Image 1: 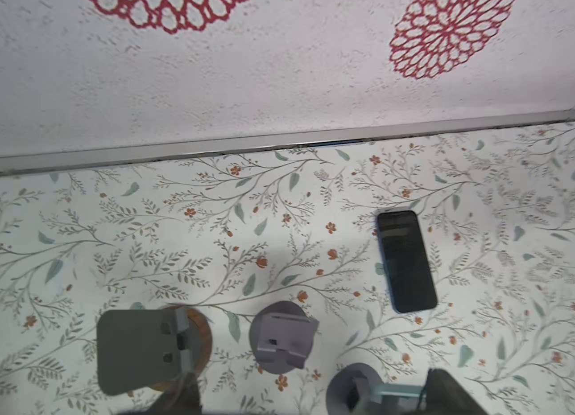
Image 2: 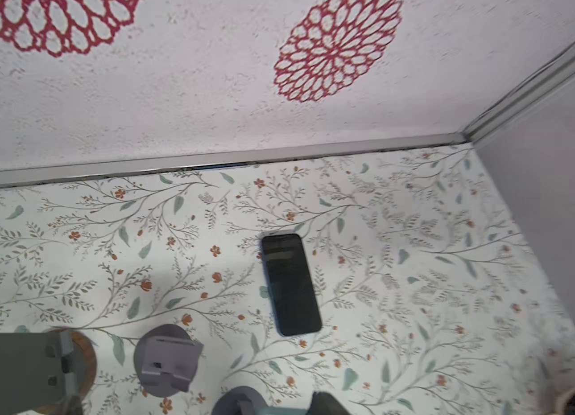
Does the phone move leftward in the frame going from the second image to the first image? no
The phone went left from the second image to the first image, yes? no
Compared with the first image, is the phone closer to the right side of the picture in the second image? no
